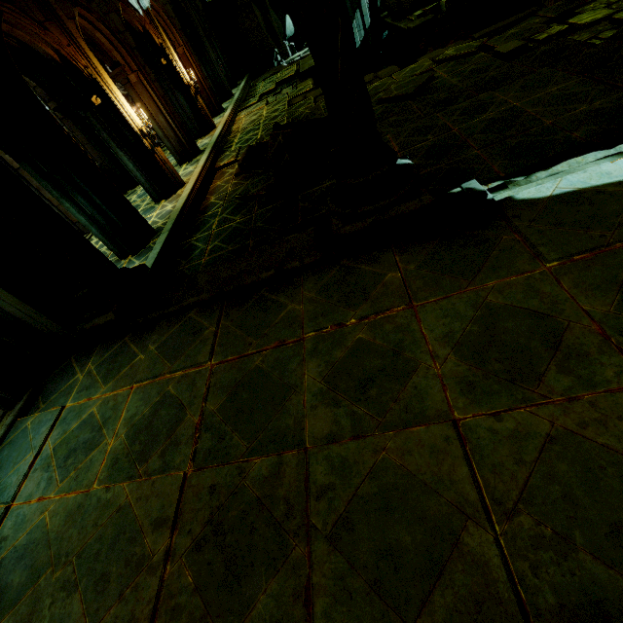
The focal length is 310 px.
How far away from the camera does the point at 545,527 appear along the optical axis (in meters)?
1.64

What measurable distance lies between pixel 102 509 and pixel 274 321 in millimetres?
2276

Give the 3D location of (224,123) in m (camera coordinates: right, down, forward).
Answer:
(-3.82, -8.26, 13.66)

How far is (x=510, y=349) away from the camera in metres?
2.29

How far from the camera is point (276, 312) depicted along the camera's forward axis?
357cm

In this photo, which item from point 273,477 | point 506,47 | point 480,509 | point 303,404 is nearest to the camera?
point 480,509

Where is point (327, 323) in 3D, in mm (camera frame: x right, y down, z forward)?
(160, 121, 3109)

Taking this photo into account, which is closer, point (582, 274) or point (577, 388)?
point (577, 388)

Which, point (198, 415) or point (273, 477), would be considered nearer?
point (273, 477)

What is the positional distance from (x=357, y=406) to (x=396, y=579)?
1050 millimetres

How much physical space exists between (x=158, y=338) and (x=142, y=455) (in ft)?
5.12

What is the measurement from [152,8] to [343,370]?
1770cm

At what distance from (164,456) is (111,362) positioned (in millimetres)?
2020

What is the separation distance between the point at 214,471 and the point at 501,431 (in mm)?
2175

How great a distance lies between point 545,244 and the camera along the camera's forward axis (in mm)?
2709

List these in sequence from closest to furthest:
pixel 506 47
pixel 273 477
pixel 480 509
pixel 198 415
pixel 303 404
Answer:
pixel 480 509 < pixel 273 477 < pixel 303 404 < pixel 198 415 < pixel 506 47

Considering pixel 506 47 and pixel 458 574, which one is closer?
pixel 458 574

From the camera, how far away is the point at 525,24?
27.7 ft

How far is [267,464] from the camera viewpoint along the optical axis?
244 centimetres

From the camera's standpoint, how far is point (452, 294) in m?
2.80

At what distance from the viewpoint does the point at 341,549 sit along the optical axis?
1.88 metres

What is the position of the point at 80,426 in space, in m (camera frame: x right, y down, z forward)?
(-2.68, 1.34, 3.62)

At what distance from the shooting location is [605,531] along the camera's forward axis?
5.07 ft
